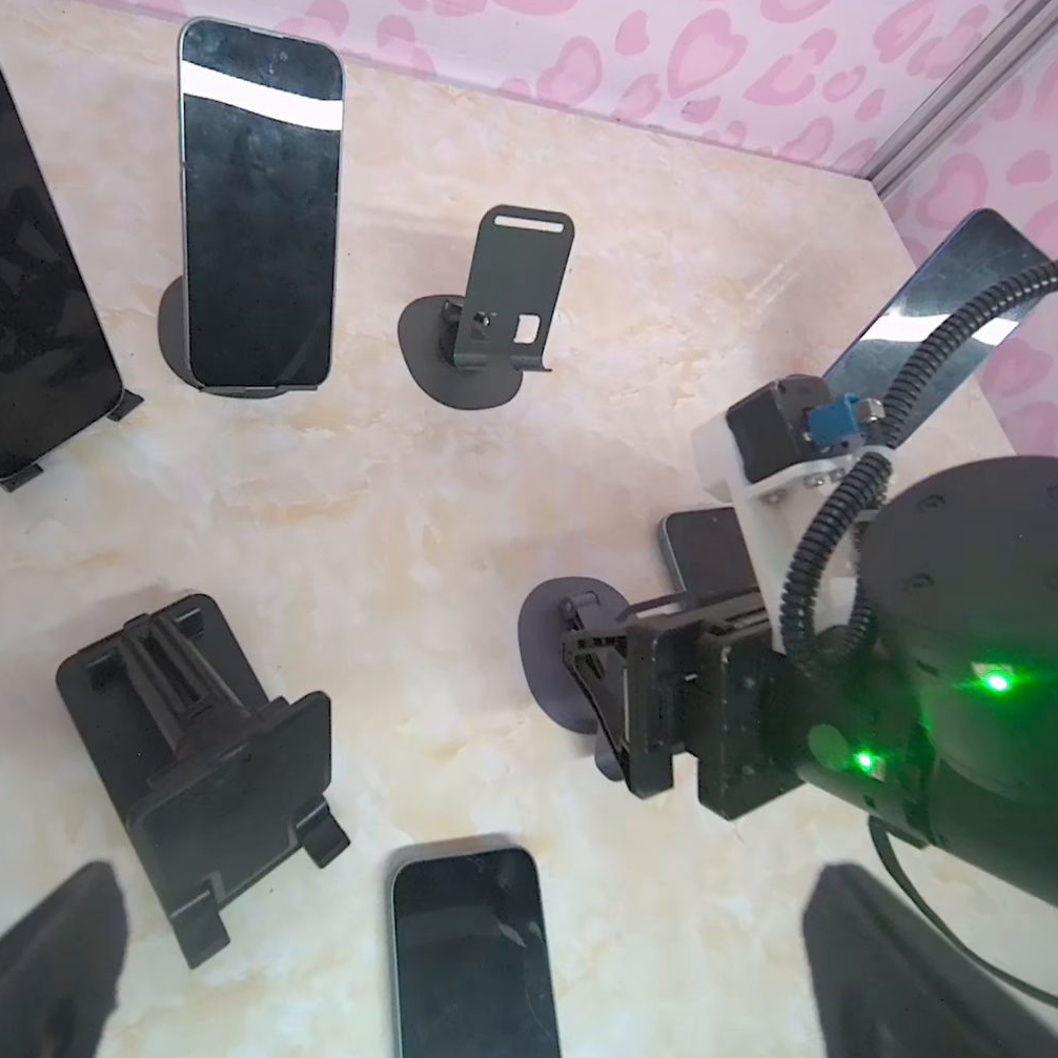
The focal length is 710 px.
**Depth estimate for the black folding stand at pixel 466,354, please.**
40.1 cm

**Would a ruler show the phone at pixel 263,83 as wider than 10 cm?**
No

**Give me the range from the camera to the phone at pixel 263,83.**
30.8 cm

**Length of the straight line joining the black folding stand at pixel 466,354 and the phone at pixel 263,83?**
15.9 cm

